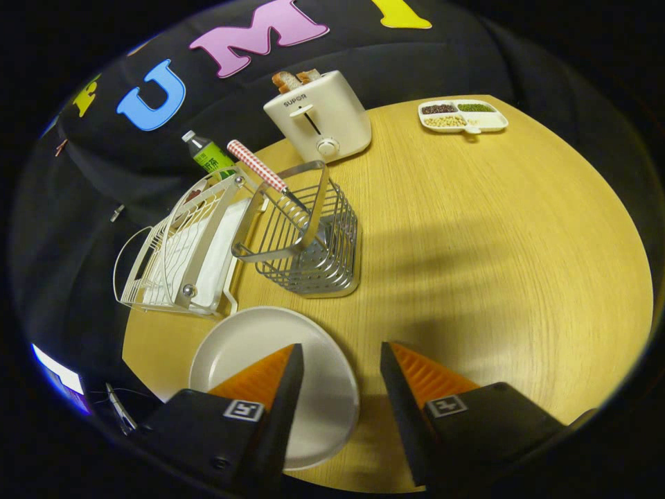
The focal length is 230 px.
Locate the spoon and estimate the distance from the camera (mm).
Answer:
(260,168), 186 mm

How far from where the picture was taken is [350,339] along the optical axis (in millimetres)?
169

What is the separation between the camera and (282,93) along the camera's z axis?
0.28 meters

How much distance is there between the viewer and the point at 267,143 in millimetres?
628

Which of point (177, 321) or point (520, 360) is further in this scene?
point (177, 321)

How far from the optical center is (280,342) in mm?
189

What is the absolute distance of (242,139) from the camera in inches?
23.92

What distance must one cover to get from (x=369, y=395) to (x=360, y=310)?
8.1 centimetres

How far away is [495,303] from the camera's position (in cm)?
12.8

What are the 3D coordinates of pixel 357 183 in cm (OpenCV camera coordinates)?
(3.3, -10.2, 29.1)

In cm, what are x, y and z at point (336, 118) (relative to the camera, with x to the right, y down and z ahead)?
(0.3, -20.9, 26.7)

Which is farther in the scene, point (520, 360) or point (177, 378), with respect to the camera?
point (177, 378)

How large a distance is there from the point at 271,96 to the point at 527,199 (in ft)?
2.16

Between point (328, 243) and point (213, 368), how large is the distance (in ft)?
0.69

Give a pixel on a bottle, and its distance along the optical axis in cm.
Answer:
(208, 154), 38.4 cm

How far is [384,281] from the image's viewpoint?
18.7 cm

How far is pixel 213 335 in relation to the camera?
20.7 cm

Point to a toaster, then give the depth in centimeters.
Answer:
(318, 114), 25.9 centimeters

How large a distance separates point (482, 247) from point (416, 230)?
0.213 ft

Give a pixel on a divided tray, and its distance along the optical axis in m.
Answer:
[462, 115], 0.258 m

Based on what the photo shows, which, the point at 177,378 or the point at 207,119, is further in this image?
the point at 207,119

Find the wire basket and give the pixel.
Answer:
(308, 242)

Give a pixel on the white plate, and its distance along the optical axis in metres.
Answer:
(267,346), 0.192 metres
